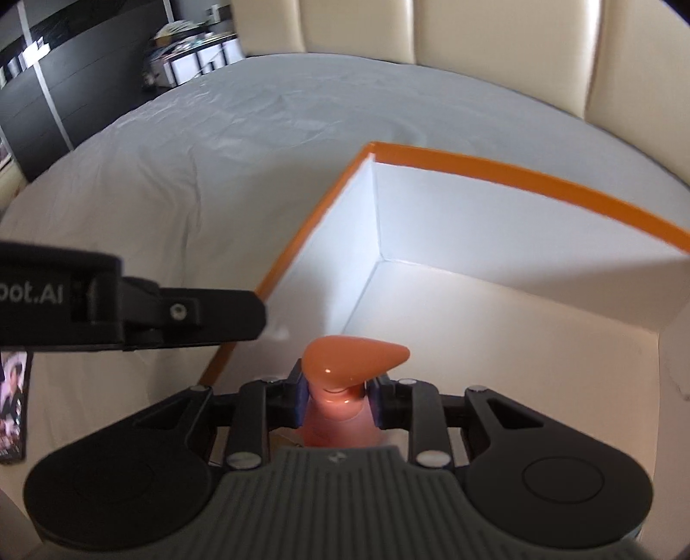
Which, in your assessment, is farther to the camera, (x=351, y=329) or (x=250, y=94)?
(x=250, y=94)

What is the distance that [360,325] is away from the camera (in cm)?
25.3

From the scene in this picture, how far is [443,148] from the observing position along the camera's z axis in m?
0.41

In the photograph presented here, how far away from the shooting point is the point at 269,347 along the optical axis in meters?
0.15

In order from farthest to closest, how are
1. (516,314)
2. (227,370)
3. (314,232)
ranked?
1. (516,314)
2. (314,232)
3. (227,370)

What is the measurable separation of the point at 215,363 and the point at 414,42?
909 mm

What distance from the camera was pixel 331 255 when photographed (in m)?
0.20

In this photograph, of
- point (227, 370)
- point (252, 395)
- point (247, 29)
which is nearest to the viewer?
point (252, 395)

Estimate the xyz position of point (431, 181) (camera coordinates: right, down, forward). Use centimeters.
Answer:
(6.3, -7.5, 20.7)

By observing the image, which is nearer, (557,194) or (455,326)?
(557,194)

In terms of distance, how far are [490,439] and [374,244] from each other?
22.4 centimetres

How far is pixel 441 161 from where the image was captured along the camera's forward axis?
19.3cm

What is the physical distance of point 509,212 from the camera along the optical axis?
0.20 meters

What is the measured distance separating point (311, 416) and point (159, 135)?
2.523ft

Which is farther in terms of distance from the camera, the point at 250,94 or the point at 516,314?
the point at 250,94

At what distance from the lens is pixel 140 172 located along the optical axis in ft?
1.64

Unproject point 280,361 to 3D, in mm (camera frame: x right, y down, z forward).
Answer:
(-31, 37, 166)

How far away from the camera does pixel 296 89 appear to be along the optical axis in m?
0.66

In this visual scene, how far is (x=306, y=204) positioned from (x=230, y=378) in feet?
0.87

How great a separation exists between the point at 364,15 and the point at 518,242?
35.04 inches

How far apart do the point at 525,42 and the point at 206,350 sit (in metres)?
0.81

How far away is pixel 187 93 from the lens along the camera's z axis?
33.87 inches

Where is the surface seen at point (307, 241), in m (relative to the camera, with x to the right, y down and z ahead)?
(-0.016, -0.025, 0.162)
